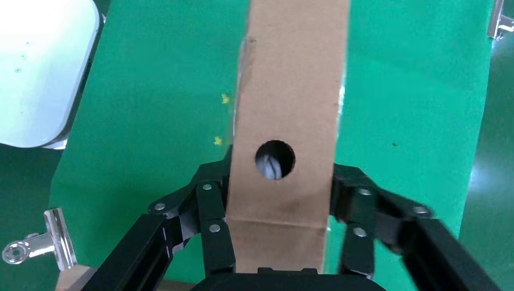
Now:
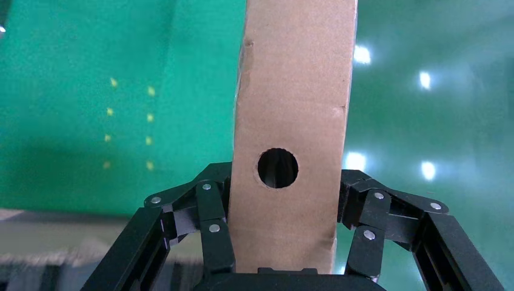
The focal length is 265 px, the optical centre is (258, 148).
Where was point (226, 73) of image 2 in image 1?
[373, 98]
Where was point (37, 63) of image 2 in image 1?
[128, 85]
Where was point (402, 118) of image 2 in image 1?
out of view
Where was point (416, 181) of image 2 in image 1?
out of view
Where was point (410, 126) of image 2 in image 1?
out of view
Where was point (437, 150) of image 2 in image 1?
out of view
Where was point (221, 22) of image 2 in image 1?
[371, 20]
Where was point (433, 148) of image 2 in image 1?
out of view
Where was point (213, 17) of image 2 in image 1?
[360, 12]
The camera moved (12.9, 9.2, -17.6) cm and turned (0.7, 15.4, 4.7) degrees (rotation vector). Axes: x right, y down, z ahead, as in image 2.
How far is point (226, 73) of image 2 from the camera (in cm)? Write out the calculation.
Match in image 1: (373, 98)
Lens distortion: small
Corrected for the turn = (373, 98) rotated by (-0.7, -15.4, -4.7) degrees = (292, 99)
Disparity in x = 292 - 226 = 66 px
Pixels from centre = 292 - 258 = 34 px
Depth = (focal length · move right - pixels from centre · move ahead) / disparity = (265 · 12.9 - 34 · (-17.6)) / 66 = (3418.5 - (-598.4)) / 66 = 4016.9 / 66 = 60.9 cm
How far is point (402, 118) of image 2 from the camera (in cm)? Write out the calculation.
Match in image 1: out of view, so can't triangulate
Depth ≈ 73.4 cm
